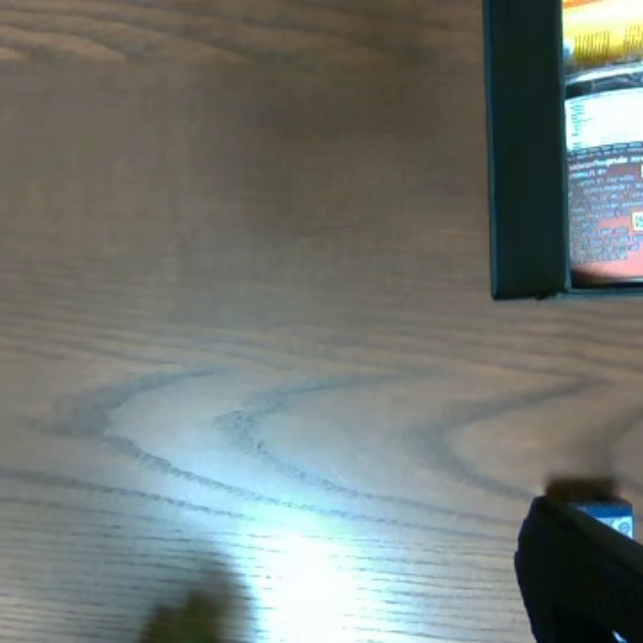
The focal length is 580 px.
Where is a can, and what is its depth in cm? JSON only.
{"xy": [622, 95], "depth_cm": 26.5}
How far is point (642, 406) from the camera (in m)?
0.332
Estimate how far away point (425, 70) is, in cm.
33.5
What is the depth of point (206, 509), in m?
0.348
